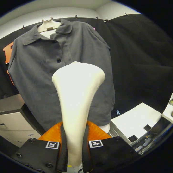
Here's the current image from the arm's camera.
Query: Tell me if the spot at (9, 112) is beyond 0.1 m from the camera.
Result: yes
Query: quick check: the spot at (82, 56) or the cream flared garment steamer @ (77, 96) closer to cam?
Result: cream flared garment steamer @ (77, 96)
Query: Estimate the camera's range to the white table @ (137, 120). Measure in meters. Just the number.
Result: 0.647
